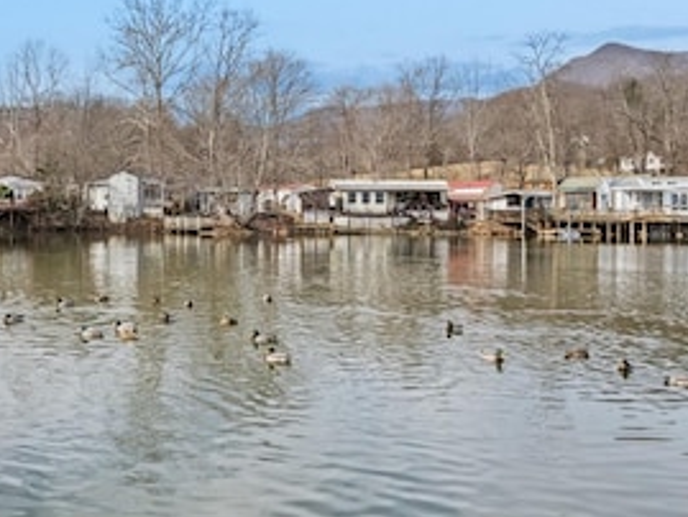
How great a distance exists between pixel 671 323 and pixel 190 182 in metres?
56.4

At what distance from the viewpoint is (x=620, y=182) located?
7278 centimetres

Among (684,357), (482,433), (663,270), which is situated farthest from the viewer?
(663,270)

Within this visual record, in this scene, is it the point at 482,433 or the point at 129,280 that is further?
the point at 129,280

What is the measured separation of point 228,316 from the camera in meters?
21.1

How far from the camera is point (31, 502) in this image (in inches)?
320

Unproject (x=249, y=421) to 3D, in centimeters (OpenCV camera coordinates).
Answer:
(-114, 192, 1159)

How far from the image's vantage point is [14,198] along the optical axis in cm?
6572

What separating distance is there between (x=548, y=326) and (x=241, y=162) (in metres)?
49.8

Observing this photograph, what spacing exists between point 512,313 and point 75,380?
13155 mm

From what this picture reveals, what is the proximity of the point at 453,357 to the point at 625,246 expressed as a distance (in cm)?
4410

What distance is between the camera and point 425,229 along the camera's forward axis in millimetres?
72681

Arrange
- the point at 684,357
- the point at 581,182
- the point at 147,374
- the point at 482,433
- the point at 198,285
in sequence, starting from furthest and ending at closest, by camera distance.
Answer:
the point at 581,182, the point at 198,285, the point at 684,357, the point at 147,374, the point at 482,433

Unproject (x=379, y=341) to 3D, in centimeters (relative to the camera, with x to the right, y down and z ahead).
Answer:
(60, 153, 1850)

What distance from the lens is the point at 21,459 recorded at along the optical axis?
9358mm

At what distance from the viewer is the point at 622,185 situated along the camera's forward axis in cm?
7243

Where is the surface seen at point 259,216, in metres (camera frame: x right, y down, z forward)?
(-6.10, -3.02, 69.34)

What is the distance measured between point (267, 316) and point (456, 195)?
6145 centimetres

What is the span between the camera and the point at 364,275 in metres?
34.5

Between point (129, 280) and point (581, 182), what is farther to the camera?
point (581, 182)

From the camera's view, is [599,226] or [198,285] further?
[599,226]

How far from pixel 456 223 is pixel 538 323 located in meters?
52.1

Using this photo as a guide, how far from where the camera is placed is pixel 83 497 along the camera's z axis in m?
8.38
